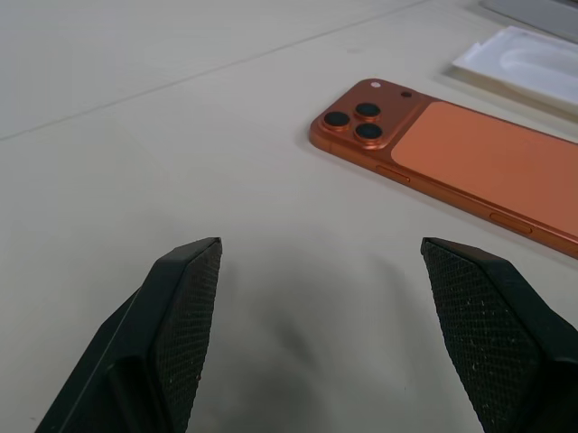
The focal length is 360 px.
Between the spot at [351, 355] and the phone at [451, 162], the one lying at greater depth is the phone at [451, 162].
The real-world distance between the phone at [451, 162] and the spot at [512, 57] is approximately 170 mm.
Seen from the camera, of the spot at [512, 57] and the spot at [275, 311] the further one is the spot at [512, 57].
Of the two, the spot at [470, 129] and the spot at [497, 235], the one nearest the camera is the spot at [497, 235].
